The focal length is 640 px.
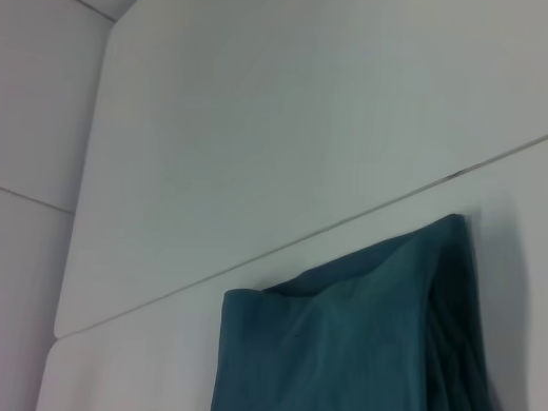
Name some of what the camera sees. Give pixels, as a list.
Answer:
- shirt (351, 370)

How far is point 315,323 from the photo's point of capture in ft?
1.69

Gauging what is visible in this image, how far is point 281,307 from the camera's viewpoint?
55.1 centimetres

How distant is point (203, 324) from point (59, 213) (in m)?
0.53

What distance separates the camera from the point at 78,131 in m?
1.14

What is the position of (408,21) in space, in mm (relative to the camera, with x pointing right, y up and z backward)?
(117, 160, -558)

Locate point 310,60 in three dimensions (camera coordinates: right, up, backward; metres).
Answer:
(0.037, 0.149, -0.659)

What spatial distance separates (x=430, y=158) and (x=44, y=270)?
2.448 feet

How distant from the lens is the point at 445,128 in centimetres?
48.1

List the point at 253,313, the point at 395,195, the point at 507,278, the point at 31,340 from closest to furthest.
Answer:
the point at 507,278 < the point at 395,195 < the point at 253,313 < the point at 31,340

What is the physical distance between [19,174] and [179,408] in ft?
1.90

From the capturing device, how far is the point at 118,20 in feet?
4.07

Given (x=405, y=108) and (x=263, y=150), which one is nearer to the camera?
(x=405, y=108)

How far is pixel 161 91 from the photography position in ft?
3.09

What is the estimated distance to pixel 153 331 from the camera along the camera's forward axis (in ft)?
2.37

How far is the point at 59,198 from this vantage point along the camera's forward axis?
3.547 ft

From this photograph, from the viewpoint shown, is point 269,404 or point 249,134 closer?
point 269,404

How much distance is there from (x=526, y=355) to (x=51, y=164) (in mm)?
899
